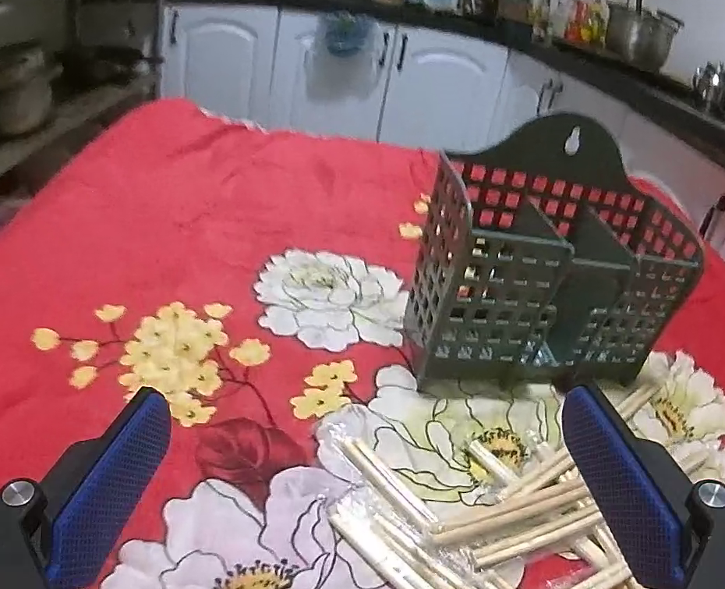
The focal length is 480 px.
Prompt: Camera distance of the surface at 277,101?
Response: 161.3 cm

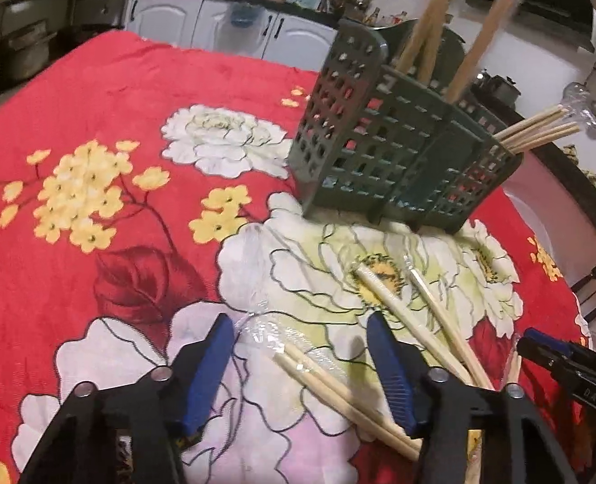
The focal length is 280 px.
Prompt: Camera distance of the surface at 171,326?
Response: 10.2 cm

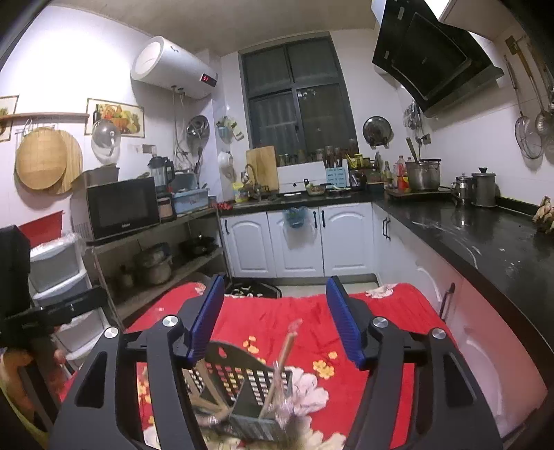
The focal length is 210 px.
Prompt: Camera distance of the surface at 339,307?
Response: 9.3 cm

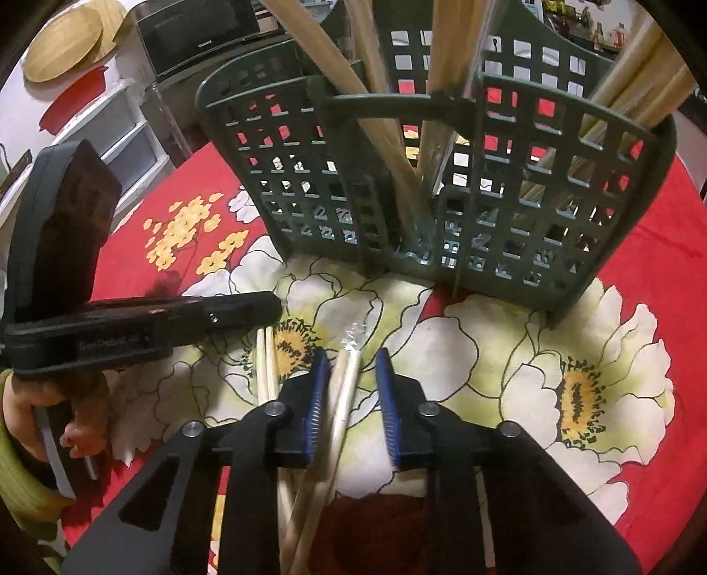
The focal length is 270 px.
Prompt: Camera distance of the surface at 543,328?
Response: 10.6 cm

